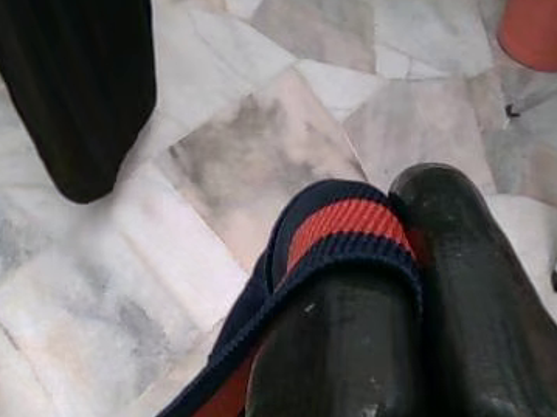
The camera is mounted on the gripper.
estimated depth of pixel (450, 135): 1210 mm
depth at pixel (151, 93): 1111 mm
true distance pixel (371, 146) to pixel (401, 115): 111 mm
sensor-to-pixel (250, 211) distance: 1057 mm
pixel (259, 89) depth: 1240 mm
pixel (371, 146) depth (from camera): 1173 mm
